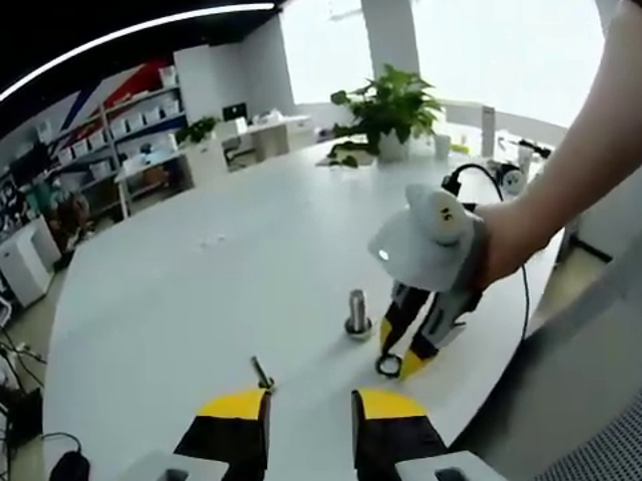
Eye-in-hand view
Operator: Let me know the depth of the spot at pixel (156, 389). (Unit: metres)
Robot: 0.3 m, roughly.
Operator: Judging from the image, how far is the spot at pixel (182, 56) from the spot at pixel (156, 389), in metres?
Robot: Roughly 5.9 m in a straight line.
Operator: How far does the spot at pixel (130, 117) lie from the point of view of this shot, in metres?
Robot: I'd estimate 3.8 m.
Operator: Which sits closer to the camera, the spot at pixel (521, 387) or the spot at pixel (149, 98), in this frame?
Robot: It looks like the spot at pixel (521, 387) is nearer.
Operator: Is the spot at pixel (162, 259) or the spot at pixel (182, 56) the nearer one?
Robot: That would be the spot at pixel (162, 259).
